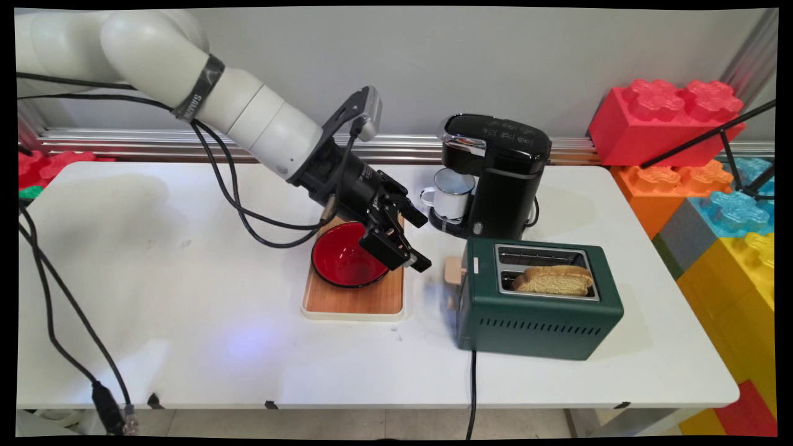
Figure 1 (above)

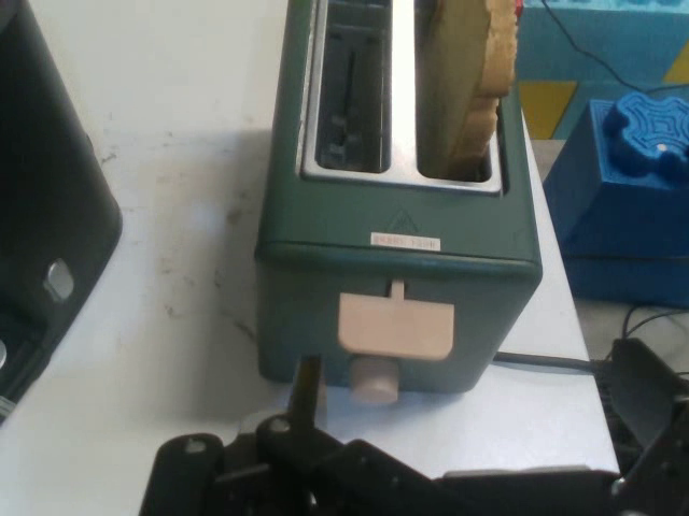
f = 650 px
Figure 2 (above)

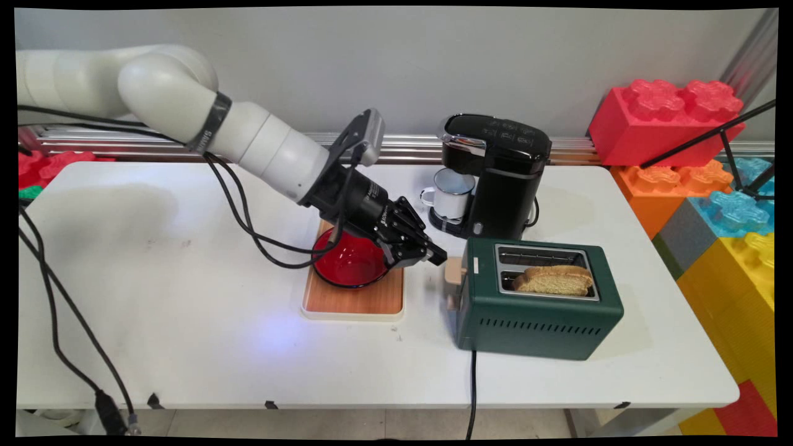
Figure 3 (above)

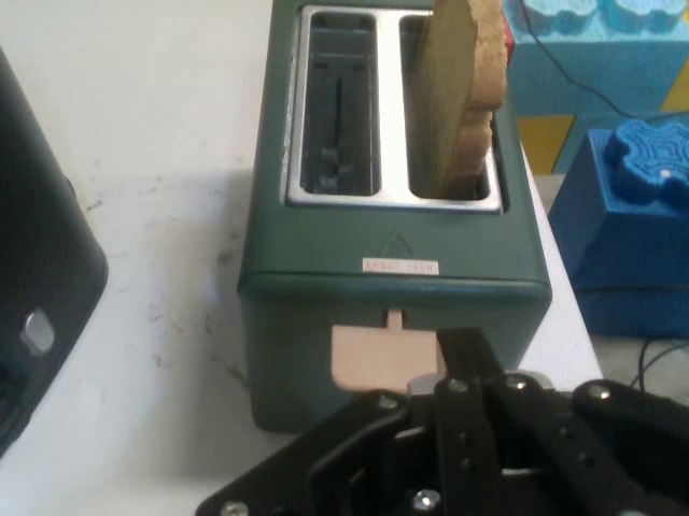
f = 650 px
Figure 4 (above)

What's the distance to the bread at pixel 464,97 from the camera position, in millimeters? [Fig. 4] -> 278 mm, roughly.
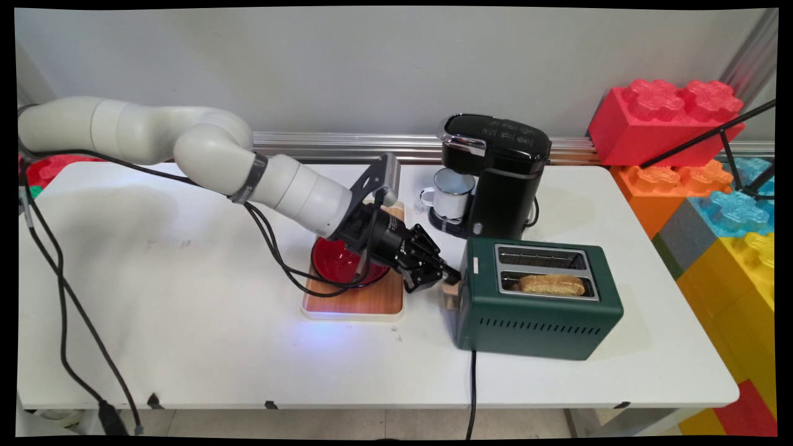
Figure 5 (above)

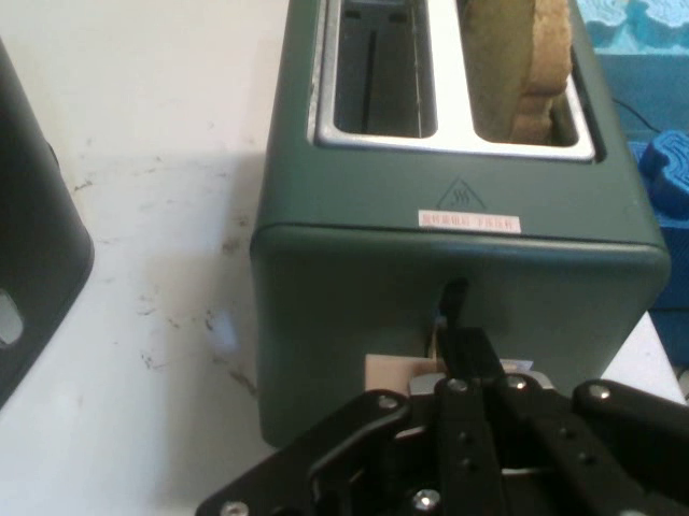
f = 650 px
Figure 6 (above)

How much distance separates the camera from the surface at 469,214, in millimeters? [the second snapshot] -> I'd estimate 293 mm.
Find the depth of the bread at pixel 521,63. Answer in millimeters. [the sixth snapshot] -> I'd estimate 235 mm.
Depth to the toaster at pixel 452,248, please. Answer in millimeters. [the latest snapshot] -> 191 mm.
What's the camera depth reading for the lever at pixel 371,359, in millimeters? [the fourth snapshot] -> Depth: 251 mm.
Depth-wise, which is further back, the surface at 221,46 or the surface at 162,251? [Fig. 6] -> The farther one is the surface at 221,46.
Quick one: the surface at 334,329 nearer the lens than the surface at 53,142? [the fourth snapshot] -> Yes.
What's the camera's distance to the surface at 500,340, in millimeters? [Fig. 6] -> About 222 mm from the camera.
